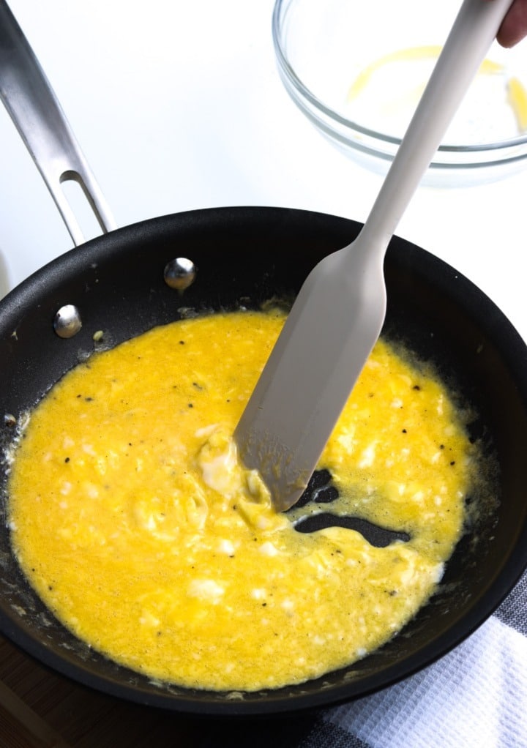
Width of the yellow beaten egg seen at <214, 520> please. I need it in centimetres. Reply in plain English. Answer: From the image, the width of the yellow beaten egg seen at <214, 520> is estimated at 17.8 cm.
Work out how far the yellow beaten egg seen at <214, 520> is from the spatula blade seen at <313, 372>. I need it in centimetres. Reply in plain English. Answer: The direct distance between the yellow beaten egg seen at <214, 520> and the spatula blade seen at <313, 372> works out to 7.0 cm.
